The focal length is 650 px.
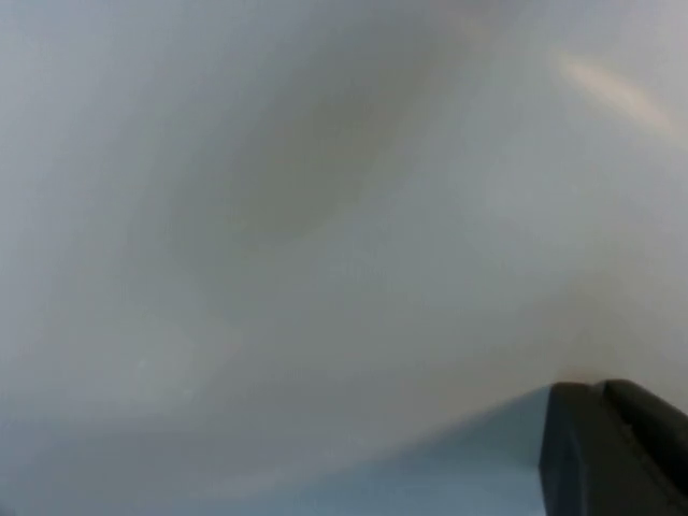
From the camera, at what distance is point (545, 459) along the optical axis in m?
0.114

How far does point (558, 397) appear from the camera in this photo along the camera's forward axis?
10.6 cm

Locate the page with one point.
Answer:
(324, 215)

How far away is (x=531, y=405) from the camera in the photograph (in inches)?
4.61

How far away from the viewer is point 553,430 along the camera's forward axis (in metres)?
0.109

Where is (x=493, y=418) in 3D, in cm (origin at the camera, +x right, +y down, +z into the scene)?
(2.8, 2.7, 11.8)

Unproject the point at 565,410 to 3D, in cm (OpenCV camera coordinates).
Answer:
(3.4, 2.2, 10.0)

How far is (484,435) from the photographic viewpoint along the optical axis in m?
0.118

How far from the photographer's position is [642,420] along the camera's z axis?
0.312 ft

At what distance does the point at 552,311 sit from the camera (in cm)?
11.5

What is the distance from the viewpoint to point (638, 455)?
8.5 centimetres
